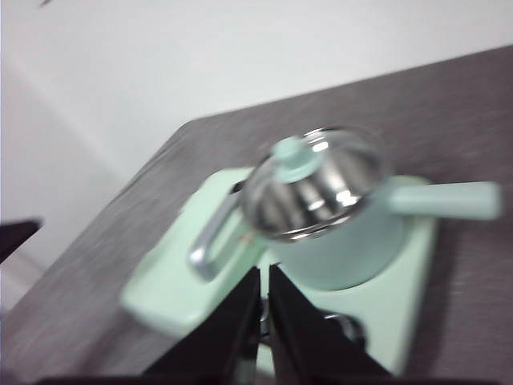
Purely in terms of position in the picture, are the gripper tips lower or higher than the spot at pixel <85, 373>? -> Higher
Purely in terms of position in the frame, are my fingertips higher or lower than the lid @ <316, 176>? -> Lower
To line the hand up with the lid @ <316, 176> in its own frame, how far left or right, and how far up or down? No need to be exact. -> Right 5 centimetres / down 4 centimetres
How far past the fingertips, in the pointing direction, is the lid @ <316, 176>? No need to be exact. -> 22 centimetres
